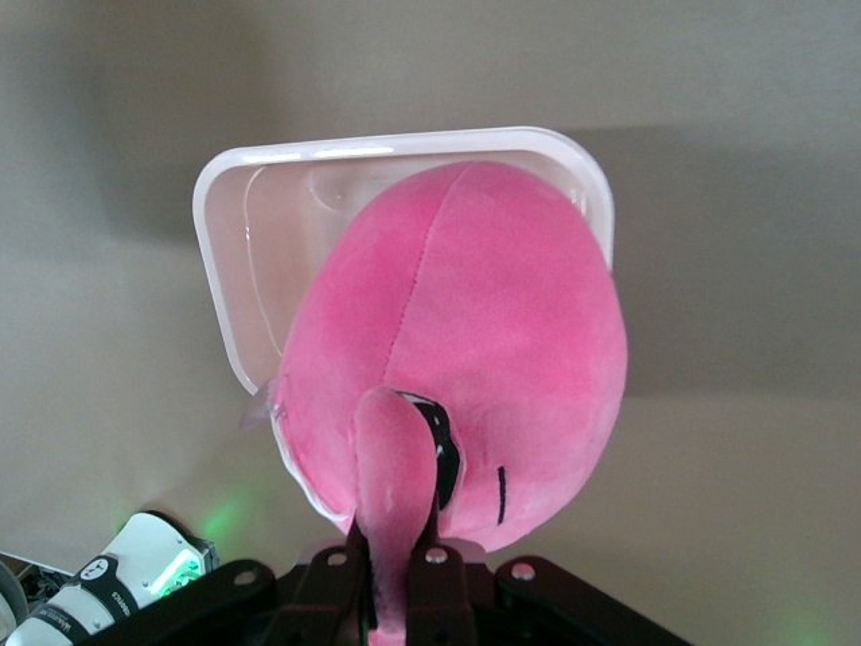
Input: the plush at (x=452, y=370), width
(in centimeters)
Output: Close to 13.9 centimeters.
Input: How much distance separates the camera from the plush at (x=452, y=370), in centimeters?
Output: 16.3 centimeters, roughly.
